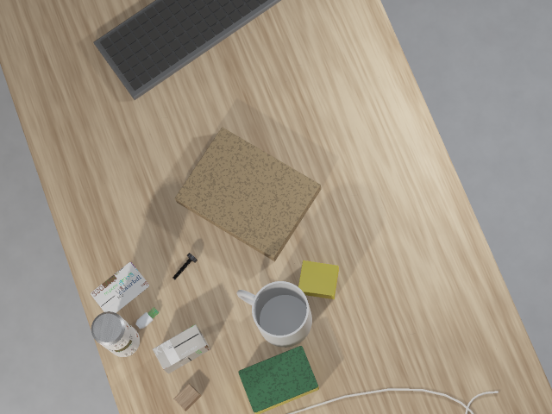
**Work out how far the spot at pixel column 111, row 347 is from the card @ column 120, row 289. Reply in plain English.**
Measured point to point, the spot at pixel column 111, row 347 and the card @ column 120, row 289 are 0.16 metres apart.

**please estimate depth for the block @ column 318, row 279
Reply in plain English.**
In this image, the depth of the block @ column 318, row 279 is roughly 2.06 metres.

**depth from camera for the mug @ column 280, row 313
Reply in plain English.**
Seen from the camera, the mug @ column 280, row 313 lies at a depth of 2.08 metres.

